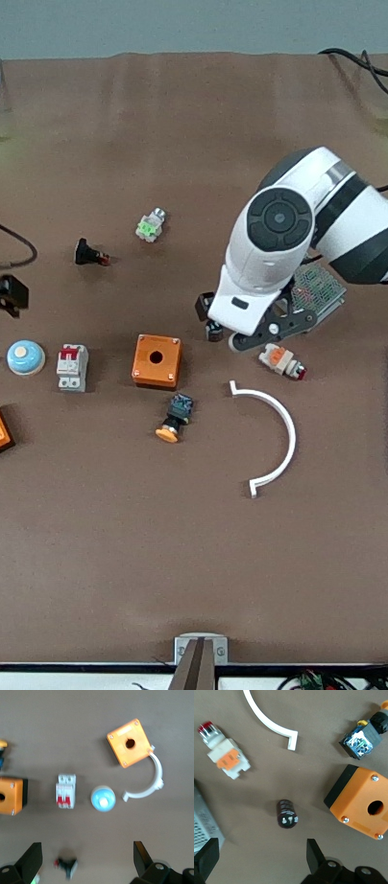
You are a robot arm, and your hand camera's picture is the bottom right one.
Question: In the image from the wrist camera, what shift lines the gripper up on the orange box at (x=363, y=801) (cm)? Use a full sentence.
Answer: Relative to where the gripper currently aims, the orange box at (x=363, y=801) lies 12.7 cm to the right and 4.3 cm up.

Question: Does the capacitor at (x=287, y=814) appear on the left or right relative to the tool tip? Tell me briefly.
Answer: Measured against the claw, the capacitor at (x=287, y=814) lies right.

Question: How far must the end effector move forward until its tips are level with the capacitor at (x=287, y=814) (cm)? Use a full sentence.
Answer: In the pointing direction, the distance still to close between the jaws and the capacitor at (x=287, y=814) is 6.1 cm.

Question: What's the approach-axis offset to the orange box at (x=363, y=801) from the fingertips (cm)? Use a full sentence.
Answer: The forward offset of the orange box at (x=363, y=801) from the gripper's fingertips along the approach axis is 4.0 cm.

